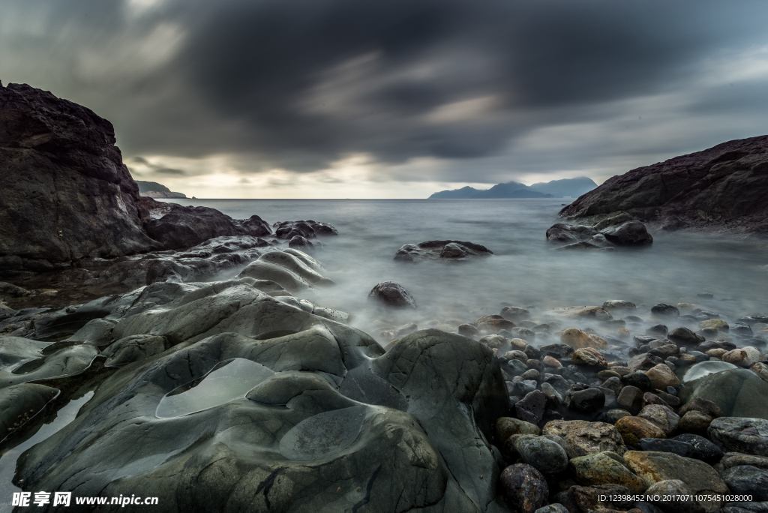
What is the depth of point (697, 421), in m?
3.066
